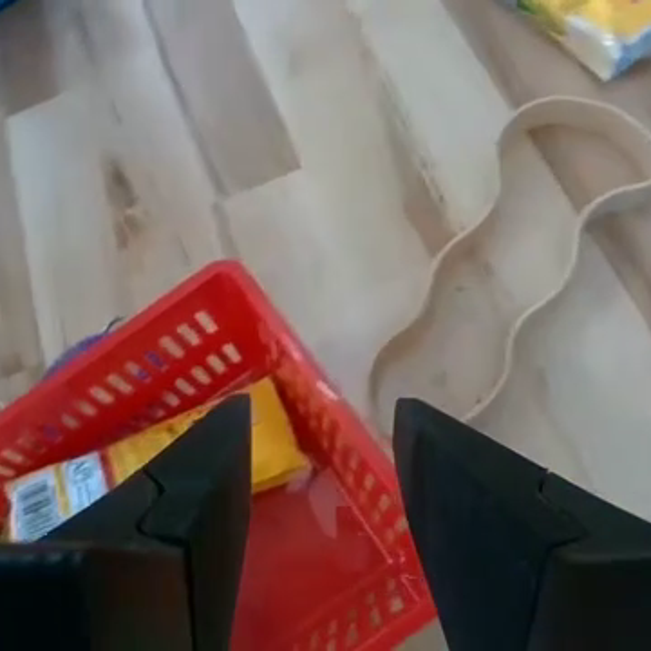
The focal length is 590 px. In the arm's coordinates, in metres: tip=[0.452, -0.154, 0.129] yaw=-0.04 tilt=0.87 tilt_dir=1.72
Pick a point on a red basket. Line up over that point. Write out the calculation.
Red basket: pixel (333, 594)
Going straight down, the gripper lands at: (362, 525)
Error right in the picture ≈ -0.012 m
Error up in the picture ≈ -0.021 m
Picture right, in the arm's axes = (cos(yaw), sin(yaw)) = (cos(-0.04), sin(-0.04)) = (0.999, -0.040)
Picture up, in the arm's axes = (-sin(yaw), cos(yaw)) = (0.040, 0.999)
Move = error right * picture right + error up * picture up = -0.012 * (0.999, -0.040) + (-0.021) * (0.040, 0.999) = (-0.013, -0.020) m
New position = tip + move = (0.452, -0.154) + (-0.013, -0.020) = (0.439, -0.174) m
Length of the move = sqrt((-0.013)^2 + (-0.020)^2) = 0.024 m
Lined up before moving (within 0.02 m)? 0.024 >= 0.02, so no
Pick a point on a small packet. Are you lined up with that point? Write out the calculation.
Small packet: pixel (612, 29)
Going straight down, the gripper lands at: (362, 525)
Error right in the picture ≈ 0.109 m
Error up in the picture ≈ 0.170 m
Picture right, in the arm's axes = (cos(yaw), sin(yaw)) = (cos(-0.04), sin(-0.04)) = (0.999, -0.040)
Picture up, in the arm's axes = (-sin(yaw), cos(yaw)) = (0.040, 0.999)
Move = error right * picture right + error up * picture up = 0.109 * (0.999, -0.040) + 0.170 * (0.040, 0.999) = (0.116, 0.165) m
New position = tip + move = (0.452, -0.154) + (0.116, 0.165) = (0.568, 0.011) m
Length of the move = sqrt(0.116^2 + 0.165^2) = 0.202 m
Lined up (within 0.02 m)? 0.202 >= 0.02, so no
